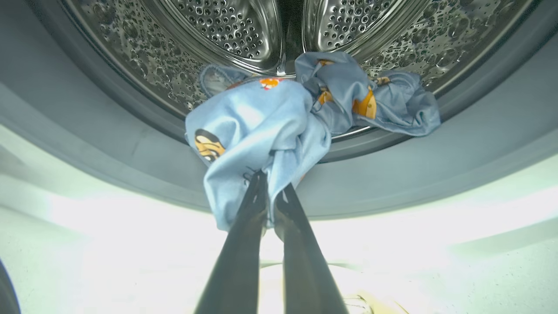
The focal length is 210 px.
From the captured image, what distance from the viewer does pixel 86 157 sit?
0.458ft

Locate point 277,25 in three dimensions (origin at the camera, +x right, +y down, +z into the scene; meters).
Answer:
(0.001, -0.225, 0.377)

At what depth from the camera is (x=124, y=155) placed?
6.41 inches

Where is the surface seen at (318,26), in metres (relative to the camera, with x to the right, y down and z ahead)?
(0.072, -0.219, 0.369)

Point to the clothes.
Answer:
[261,117]

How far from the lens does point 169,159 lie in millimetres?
196

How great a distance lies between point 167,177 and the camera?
0.19 metres

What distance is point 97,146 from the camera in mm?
147

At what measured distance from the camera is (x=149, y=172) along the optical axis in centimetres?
17.7

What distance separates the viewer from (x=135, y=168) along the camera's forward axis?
167 millimetres

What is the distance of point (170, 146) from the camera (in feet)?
0.66
